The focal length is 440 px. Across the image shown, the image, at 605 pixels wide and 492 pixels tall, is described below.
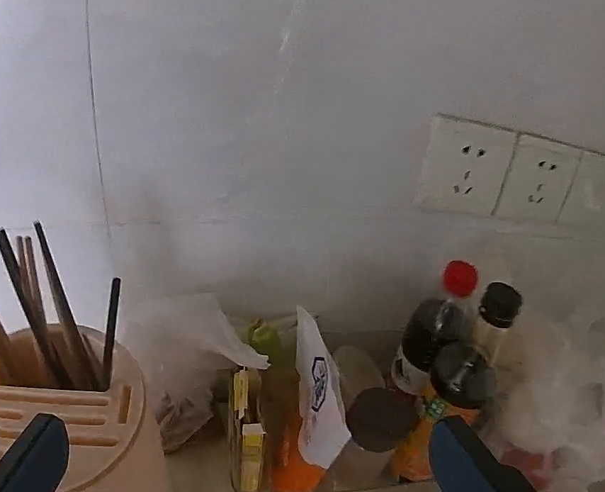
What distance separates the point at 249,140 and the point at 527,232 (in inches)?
12.06

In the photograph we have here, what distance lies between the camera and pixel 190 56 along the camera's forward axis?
316 millimetres

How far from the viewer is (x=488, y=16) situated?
30.2 cm

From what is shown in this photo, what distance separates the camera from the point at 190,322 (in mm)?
343

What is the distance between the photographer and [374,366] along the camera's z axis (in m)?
0.445

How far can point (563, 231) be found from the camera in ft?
1.417

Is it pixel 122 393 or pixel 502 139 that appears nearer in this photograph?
pixel 122 393

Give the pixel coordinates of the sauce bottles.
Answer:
(453, 358)

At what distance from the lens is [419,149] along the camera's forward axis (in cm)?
38.1

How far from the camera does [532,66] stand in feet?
1.066

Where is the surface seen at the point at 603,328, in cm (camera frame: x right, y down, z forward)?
(35.9, 8.5, 41.3)

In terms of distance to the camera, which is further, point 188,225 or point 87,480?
point 188,225

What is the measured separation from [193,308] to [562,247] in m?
0.413

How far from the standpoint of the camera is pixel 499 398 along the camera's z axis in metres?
0.388

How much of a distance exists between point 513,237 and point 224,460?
15.46 inches

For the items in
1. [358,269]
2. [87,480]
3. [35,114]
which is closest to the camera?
[87,480]

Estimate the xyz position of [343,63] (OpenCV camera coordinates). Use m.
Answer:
(0.036, -0.150, 0.333)

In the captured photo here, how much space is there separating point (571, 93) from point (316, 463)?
1.329 ft
